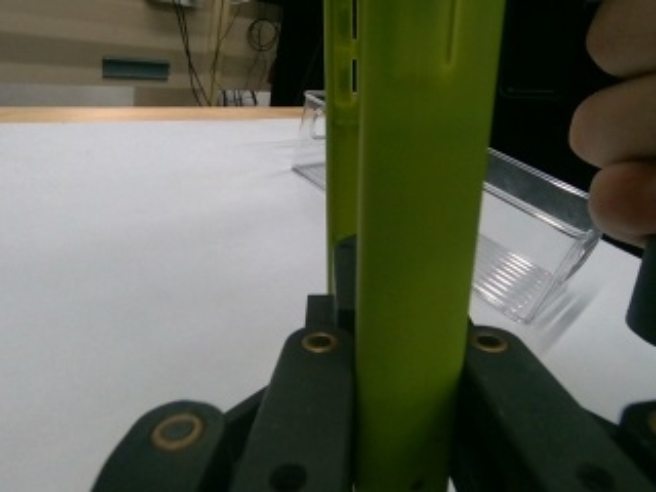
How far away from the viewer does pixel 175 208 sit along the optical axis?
1.030 feet

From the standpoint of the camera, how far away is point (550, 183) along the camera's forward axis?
1.147ft

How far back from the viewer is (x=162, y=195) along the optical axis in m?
0.32

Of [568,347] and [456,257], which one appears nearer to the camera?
[456,257]

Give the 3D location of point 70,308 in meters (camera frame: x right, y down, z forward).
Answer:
(-0.123, 0.030, 0.212)

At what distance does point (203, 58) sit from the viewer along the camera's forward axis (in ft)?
5.08

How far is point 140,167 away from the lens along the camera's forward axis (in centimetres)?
35.4

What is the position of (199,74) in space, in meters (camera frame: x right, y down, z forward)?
(-0.453, -0.607, 1.570)

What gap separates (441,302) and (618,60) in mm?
87

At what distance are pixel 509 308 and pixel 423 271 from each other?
10.78 inches

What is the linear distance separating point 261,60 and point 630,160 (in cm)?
177.1

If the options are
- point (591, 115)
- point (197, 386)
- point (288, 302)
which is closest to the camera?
point (591, 115)

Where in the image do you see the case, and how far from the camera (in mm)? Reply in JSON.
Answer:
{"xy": [415, 236], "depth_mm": 59}

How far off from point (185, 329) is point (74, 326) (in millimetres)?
49

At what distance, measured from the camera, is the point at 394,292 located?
2.44 inches

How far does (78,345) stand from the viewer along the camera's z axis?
0.20m

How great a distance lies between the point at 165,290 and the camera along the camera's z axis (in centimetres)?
24.0
